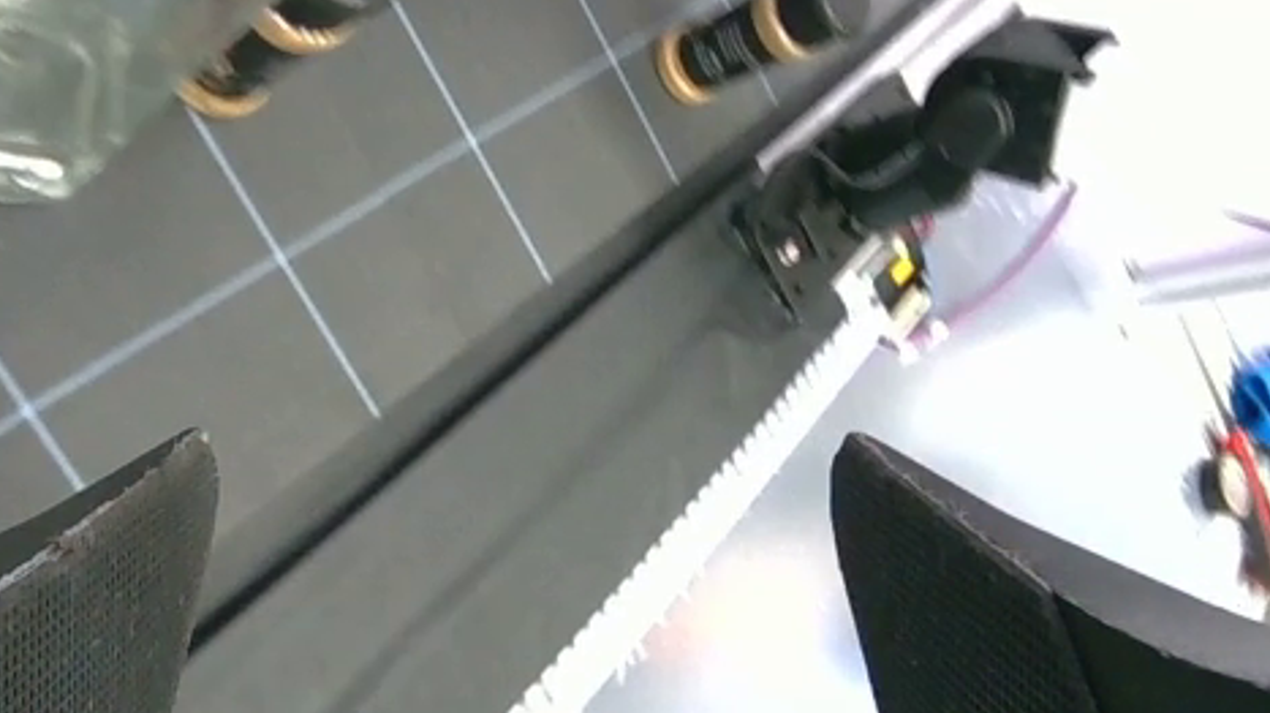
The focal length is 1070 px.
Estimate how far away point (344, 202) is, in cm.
41.7
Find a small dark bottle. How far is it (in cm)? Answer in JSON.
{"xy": [809, 9], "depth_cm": 47.5}
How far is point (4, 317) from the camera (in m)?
0.334
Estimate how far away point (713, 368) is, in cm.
53.0
